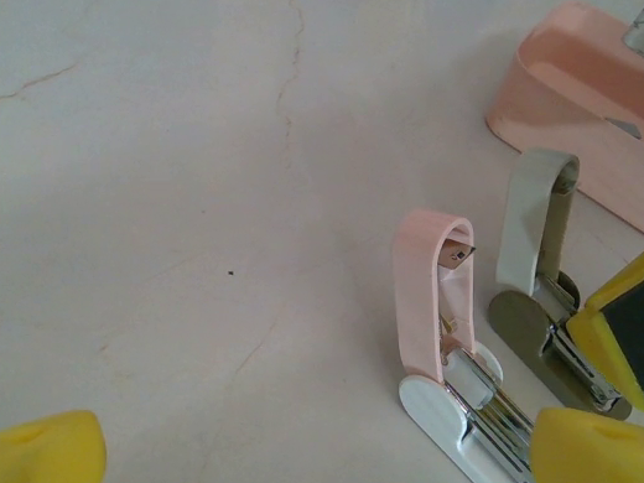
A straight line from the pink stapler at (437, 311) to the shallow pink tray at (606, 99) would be 29.1 cm long.
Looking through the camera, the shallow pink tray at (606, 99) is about 34.9 cm away.
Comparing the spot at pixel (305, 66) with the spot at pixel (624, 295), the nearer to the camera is the spot at pixel (624, 295).
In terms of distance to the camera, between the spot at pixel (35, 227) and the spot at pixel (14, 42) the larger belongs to the spot at pixel (14, 42).
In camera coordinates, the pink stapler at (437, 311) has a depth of 14.3 cm.
